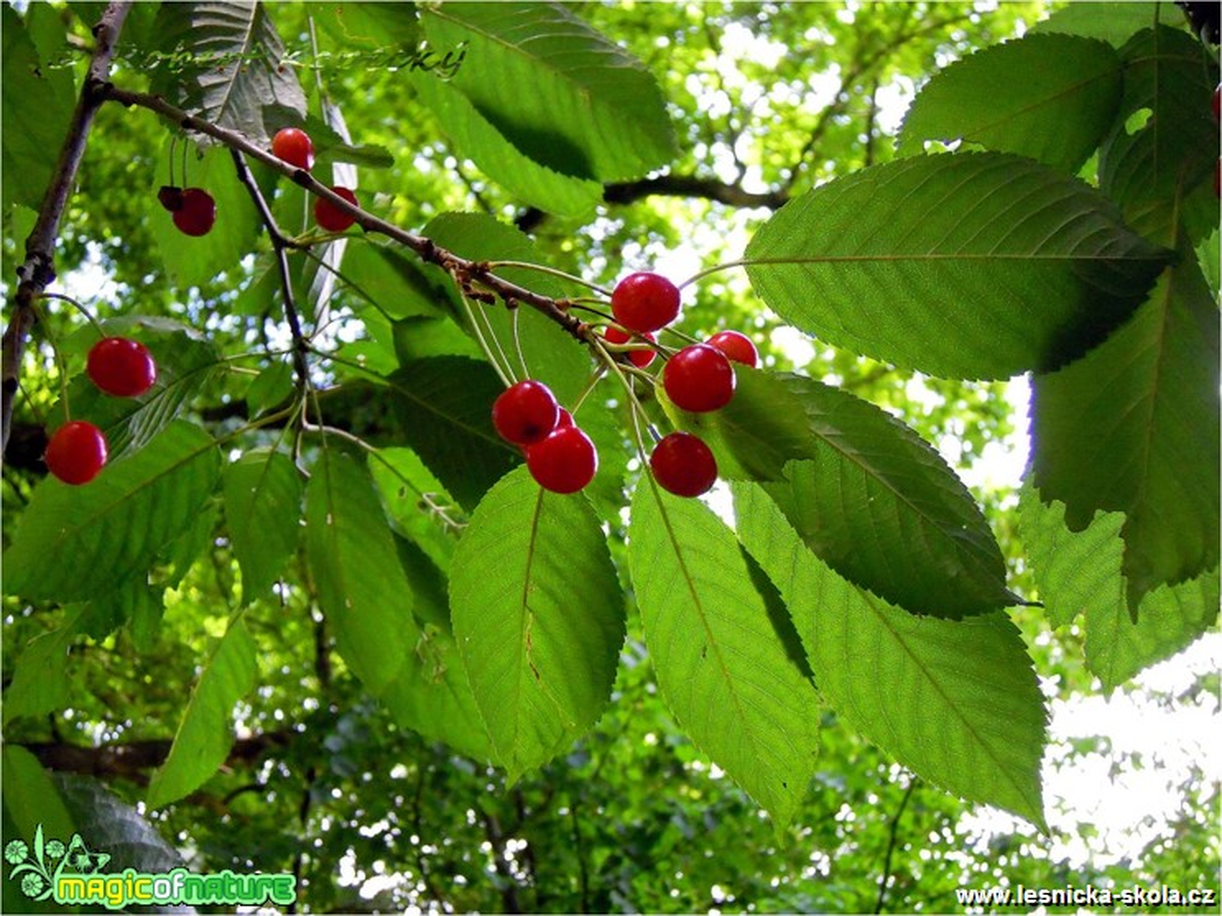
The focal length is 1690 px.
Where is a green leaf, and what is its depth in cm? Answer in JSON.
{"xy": [954, 265], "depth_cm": 30.8}
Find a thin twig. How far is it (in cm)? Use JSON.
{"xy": [365, 217], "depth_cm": 31.7}
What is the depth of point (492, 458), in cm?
40.6
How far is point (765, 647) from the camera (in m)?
0.337
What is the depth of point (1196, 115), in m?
0.320
